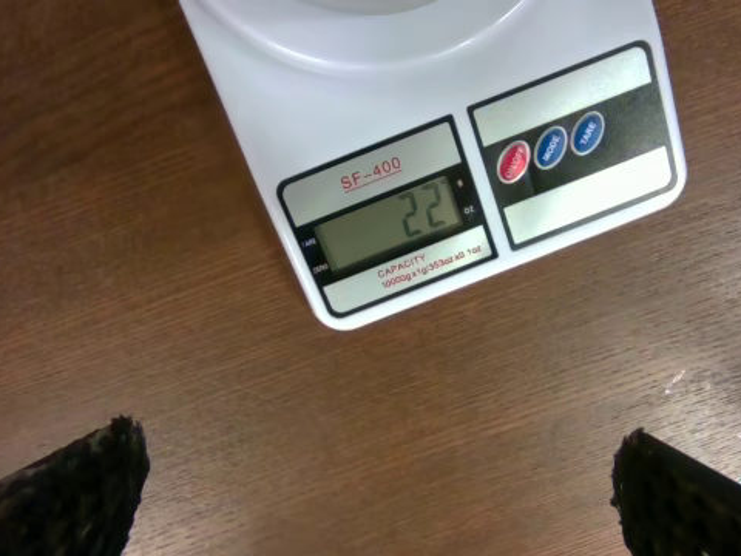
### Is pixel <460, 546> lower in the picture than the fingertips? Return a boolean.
true

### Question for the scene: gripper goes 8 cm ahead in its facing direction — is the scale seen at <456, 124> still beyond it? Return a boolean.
true

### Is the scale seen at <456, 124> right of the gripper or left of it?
right

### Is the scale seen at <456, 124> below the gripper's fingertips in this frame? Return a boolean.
false

